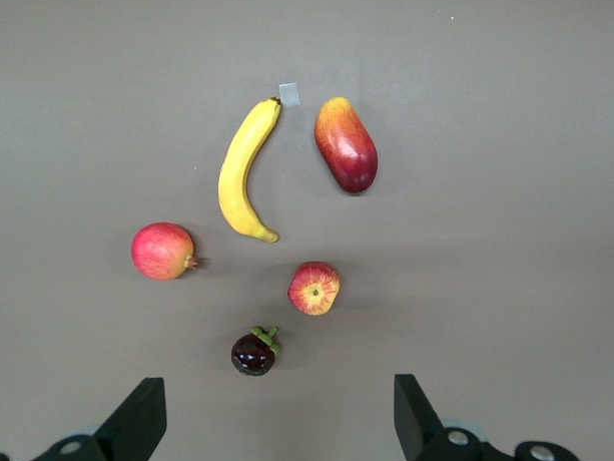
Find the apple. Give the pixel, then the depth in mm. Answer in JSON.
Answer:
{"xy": [314, 288], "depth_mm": 496}

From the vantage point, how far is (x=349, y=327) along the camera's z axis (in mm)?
565

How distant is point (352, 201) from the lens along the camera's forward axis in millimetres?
537

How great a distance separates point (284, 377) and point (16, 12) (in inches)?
24.48

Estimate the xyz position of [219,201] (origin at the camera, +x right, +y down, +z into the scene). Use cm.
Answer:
(-11.5, -3.8, 51.5)

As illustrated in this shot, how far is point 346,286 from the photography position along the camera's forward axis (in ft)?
1.823

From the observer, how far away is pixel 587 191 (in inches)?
20.55

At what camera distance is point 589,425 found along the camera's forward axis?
57.5 centimetres

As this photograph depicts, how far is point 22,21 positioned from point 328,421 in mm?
707

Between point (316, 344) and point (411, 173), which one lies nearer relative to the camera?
point (411, 173)

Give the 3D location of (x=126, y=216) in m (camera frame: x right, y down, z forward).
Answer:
(-0.257, -0.019, 0.552)

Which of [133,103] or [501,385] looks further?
[501,385]

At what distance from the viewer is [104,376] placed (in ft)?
1.953

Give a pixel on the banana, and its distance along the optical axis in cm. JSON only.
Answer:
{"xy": [245, 172], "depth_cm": 51.1}

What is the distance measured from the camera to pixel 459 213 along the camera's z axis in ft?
1.751

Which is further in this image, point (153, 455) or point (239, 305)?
point (153, 455)

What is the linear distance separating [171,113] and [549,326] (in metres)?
0.611

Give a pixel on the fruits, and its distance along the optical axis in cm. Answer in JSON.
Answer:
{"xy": [252, 356], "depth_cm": 52.3}

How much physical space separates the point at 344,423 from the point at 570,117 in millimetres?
537

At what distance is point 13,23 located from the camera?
51.8 cm
